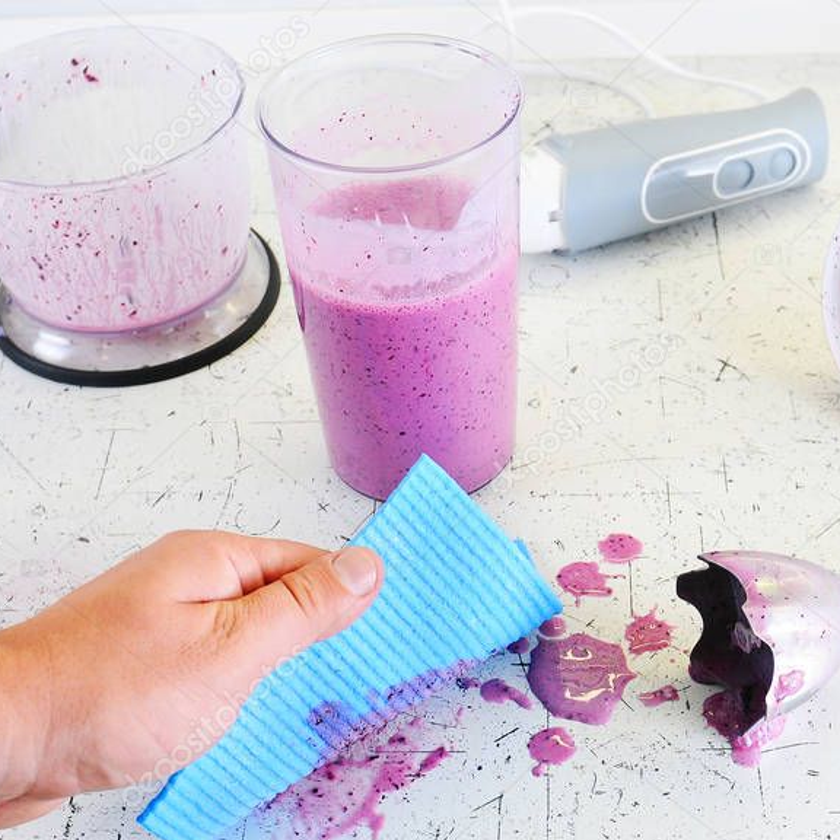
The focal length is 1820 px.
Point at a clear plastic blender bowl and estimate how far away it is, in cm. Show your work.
Location: (108, 188)
Edge pixels: (45, 40), (174, 353)
Apparent span = sqrt((174 - 45)^2 + (353 - 40)^2) = 339 px
True span ≈ 13.9 cm
Distance from the camera = focal length * true span / apparent span = 1820 * 13.9 / 339 = 74.6 cm
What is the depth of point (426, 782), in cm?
60.9
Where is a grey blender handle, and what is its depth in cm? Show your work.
Location: (680, 168)
Edge pixels: (524, 206), (826, 131)
Apparent span = sqrt((826 - 524)^2 + (206 - 131)^2) = 311 px
True span ≈ 13.4 cm
Distance from the camera = focal length * true span / apparent span = 1820 * 13.4 / 311 = 78.4 cm
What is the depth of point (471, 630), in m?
0.625
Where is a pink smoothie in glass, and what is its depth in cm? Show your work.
Location: (413, 341)
Edge pixels: (394, 183), (460, 484)
Apparent span = sqrt((460 - 394)^2 + (484 - 183)^2) = 308 px
True span ≈ 11.0 cm
Distance from the camera = focal length * true span / apparent span = 1820 * 11.0 / 308 = 65.0 cm
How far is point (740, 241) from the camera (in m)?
0.802
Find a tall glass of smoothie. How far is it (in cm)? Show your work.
Location: (403, 250)
Edge pixels: (381, 40), (403, 474)
Apparent span = sqrt((403 - 381)^2 + (474 - 40)^2) = 435 px
True span ≈ 15.6 cm
Distance from the camera = focal length * true span / apparent span = 1820 * 15.6 / 435 = 65.3 cm
